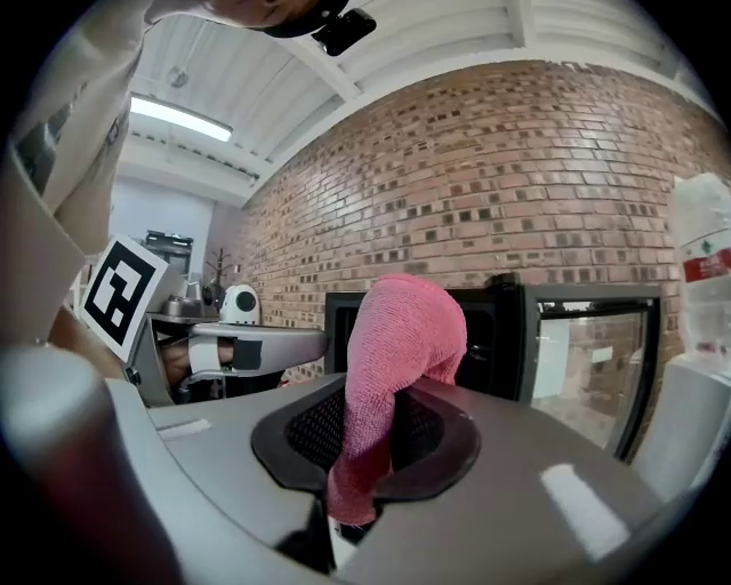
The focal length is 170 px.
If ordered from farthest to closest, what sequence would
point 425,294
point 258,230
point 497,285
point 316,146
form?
1. point 258,230
2. point 316,146
3. point 497,285
4. point 425,294

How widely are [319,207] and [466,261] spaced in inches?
37.44

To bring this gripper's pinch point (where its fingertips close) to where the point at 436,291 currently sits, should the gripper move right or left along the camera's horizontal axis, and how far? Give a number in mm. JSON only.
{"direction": "right", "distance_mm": 48}

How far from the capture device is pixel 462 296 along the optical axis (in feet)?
0.826

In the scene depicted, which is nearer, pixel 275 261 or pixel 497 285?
pixel 497 285

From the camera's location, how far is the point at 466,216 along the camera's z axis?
0.574 metres

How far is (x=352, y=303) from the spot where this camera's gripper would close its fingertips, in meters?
0.266

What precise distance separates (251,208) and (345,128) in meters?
1.659

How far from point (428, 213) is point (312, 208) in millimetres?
819

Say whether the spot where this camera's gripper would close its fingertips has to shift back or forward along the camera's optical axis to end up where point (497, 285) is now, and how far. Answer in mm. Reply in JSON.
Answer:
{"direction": "forward", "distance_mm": 94}

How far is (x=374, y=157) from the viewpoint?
846 millimetres

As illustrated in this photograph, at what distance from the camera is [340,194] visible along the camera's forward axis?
3.155ft

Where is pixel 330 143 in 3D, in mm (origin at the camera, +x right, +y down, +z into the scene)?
(-288, -1113, 1095)

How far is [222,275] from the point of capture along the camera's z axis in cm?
214.5

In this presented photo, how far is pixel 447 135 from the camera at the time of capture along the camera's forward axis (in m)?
0.616

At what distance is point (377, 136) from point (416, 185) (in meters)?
0.499

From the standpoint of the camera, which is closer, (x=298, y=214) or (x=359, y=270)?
(x=359, y=270)

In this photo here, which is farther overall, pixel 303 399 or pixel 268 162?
pixel 268 162

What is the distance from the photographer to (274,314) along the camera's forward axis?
1.294m

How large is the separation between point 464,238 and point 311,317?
2.967 feet

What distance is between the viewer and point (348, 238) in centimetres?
89.4

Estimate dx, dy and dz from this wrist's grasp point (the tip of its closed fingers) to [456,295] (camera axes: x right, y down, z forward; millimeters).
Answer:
(148, -40, 151)

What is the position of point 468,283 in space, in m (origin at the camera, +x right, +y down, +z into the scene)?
(0.357, -0.012, 0.560)

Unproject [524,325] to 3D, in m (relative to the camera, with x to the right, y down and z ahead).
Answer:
(0.172, 0.042, 0.149)

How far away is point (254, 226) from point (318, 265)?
1.415 m

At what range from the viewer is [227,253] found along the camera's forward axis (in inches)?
90.52

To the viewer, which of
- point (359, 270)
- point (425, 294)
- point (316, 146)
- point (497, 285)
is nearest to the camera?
point (425, 294)
